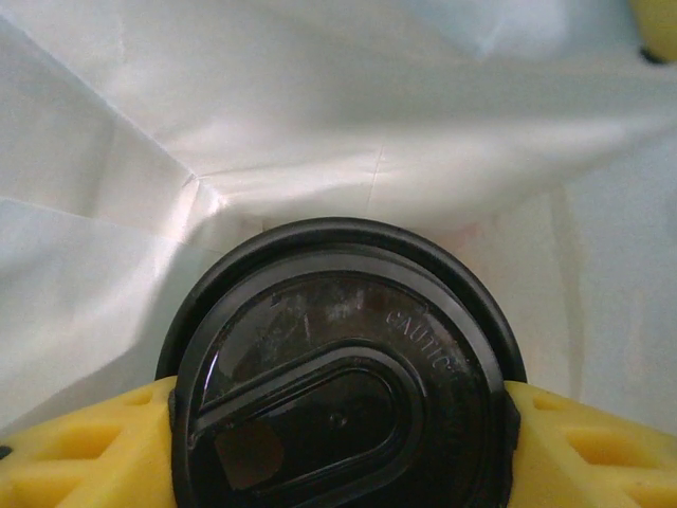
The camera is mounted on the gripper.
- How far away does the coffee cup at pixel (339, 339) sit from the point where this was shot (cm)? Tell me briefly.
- 8.5 cm from the camera.
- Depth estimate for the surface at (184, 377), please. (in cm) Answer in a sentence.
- It's 8.1 cm away.
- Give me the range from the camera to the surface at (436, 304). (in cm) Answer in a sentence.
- Its depth is about 8.4 cm.
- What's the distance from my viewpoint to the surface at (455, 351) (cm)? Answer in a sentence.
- I'd estimate 8.5 cm.
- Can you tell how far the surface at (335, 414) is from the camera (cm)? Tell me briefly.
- Looks like 8.3 cm.
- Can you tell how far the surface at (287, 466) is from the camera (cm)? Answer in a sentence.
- That's 8.1 cm.
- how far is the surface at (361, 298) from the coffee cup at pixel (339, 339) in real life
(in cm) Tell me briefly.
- About 0.9 cm apart.
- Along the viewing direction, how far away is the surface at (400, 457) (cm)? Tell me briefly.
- Roughly 8.1 cm from the viewpoint.
